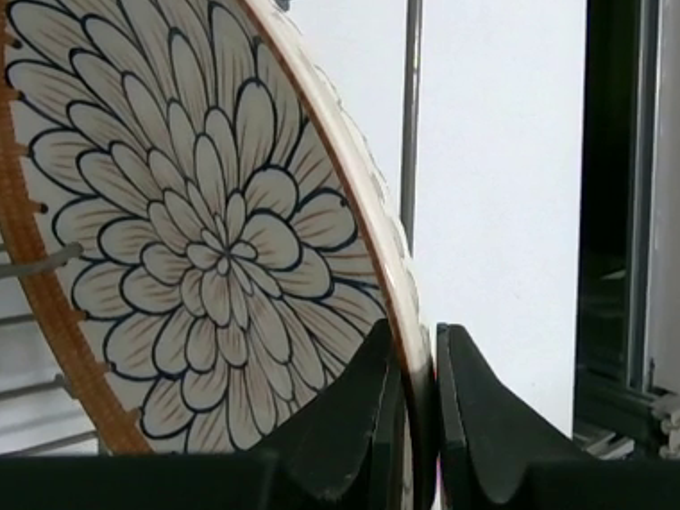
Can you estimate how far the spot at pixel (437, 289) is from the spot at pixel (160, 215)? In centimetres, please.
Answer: 26.0
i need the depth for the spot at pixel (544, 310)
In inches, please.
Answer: 20.7
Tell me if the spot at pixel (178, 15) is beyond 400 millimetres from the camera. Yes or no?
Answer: no
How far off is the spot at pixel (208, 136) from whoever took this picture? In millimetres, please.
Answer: 196
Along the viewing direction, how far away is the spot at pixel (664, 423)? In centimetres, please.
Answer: 66.7
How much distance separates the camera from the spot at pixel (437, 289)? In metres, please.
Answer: 0.455
